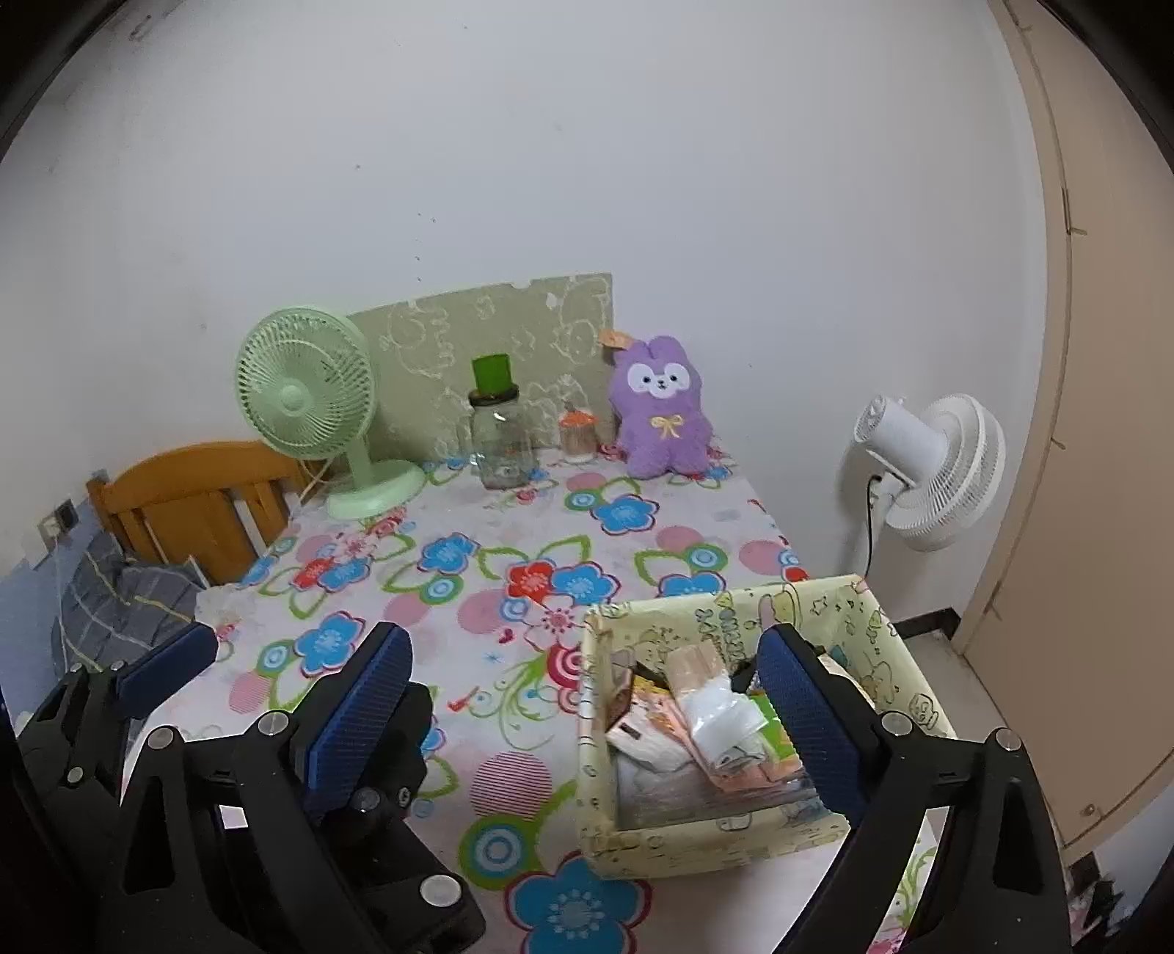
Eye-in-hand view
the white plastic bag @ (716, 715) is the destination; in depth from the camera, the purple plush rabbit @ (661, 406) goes closer
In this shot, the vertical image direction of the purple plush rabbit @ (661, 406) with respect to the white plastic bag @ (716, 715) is up.
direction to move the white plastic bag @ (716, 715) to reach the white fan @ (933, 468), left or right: right
